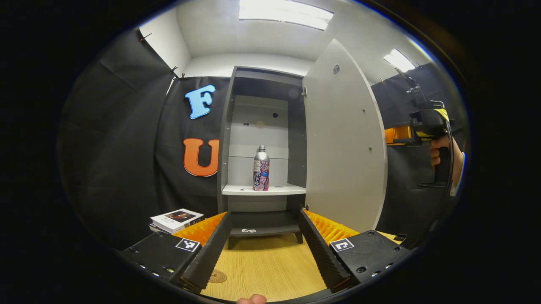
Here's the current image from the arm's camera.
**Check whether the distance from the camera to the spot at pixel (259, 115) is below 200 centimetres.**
yep

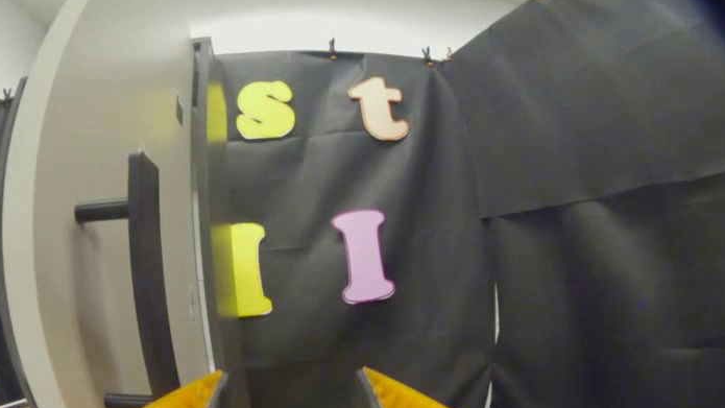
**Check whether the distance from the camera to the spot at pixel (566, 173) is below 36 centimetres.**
nope

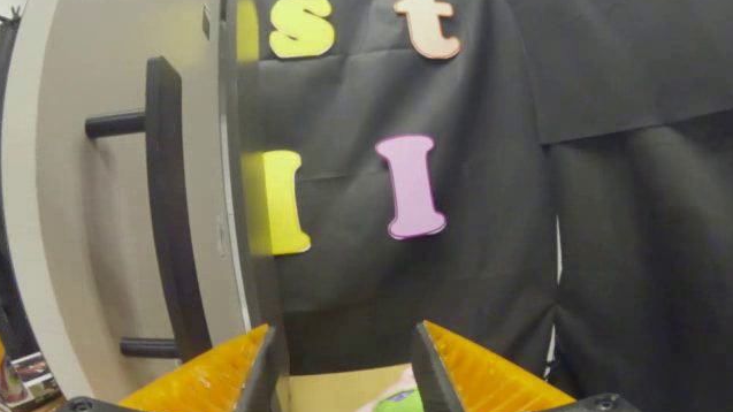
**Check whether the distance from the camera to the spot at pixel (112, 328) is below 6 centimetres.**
nope

